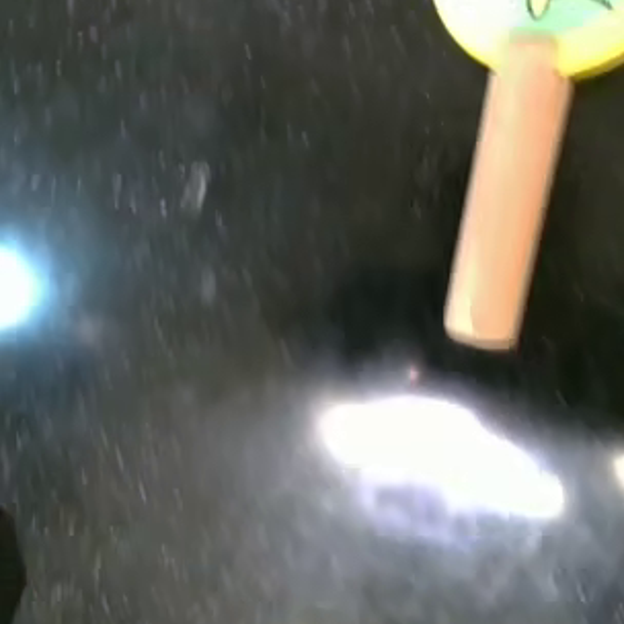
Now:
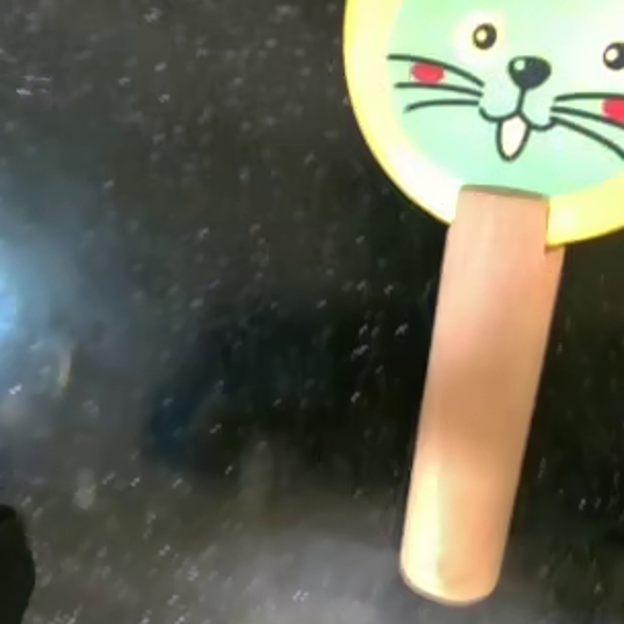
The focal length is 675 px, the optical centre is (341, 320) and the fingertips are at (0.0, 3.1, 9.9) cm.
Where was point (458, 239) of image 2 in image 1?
[499, 78]
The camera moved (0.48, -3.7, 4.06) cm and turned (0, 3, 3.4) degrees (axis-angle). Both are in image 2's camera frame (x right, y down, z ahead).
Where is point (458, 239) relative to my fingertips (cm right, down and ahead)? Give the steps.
Same point in image 1: (499, 78)
Lens distortion: small
Without the rotation = (499, 78) rotated by (0, -3, -3.4) degrees = (448, 73)
Shift in y = 73 - 239 = -166 px
Pixels from centre = 73 - 320 = -247 px
Depth = (focal length * move down - pixels from centre * move ahead) / shift = (675 * (-3.7) - (-247) * 4.06) / (-166) = (-2497.5 - (-1002.82)) / (-166) = -1494.68 / (-166) = 9.0 cm
Right of the camera = (x - centre x) * depth / focal length = (458 - 341) * 9.0 / 675 = 1.6 cm
Down from the camera = (y - centre y) * depth / focal length = (239 - 320) * 9.0 / 675 = -1.1 cm
Offset = (right, down, depth) - fingertips = (1.6, -1.1, 9.0) - (0.0, 3.1, 9.9) = (1.6, -4.2, -0.9) cm
Would closing now pinch that exact spot? no
